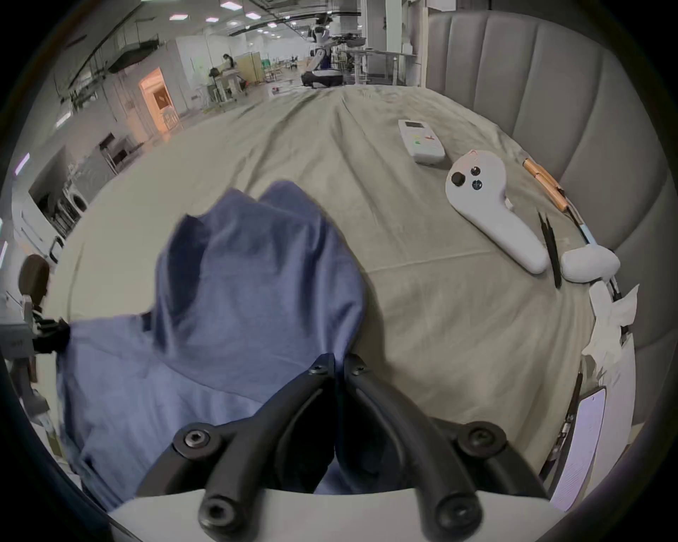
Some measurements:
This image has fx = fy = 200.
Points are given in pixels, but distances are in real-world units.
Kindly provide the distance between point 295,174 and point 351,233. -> 10.0 cm
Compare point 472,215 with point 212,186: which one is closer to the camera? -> point 472,215
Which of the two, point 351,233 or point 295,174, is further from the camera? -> point 295,174
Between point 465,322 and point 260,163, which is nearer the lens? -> point 465,322
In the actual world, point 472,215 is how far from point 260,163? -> 23.7 cm
